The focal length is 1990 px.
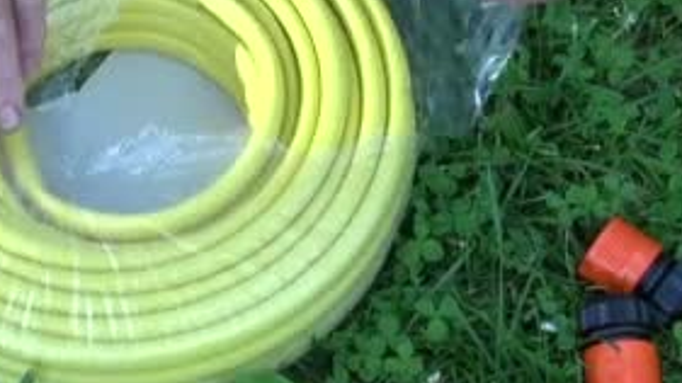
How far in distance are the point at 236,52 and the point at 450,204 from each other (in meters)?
0.34

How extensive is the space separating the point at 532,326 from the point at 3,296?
2.21 feet

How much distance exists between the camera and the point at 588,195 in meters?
2.60

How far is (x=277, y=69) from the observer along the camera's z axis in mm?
2522

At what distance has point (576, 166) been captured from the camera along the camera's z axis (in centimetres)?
263

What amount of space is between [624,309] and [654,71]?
39 cm

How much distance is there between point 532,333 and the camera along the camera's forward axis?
2535 millimetres

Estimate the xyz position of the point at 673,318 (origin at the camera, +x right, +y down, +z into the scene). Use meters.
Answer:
(0.42, 0.16, 2.54)

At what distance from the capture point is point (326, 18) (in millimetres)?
2541

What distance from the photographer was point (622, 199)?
8.57 feet

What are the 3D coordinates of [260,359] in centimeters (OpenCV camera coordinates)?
(-10, 20, 238)

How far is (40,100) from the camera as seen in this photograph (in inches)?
103

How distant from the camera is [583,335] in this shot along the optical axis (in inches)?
99.1

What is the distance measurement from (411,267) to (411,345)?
105 millimetres

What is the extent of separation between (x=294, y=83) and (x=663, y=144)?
1.66 ft

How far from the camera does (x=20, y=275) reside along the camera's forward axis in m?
2.35

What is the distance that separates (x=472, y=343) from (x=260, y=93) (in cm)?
41

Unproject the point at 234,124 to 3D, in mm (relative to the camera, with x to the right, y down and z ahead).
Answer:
(-142, -89, 2632)
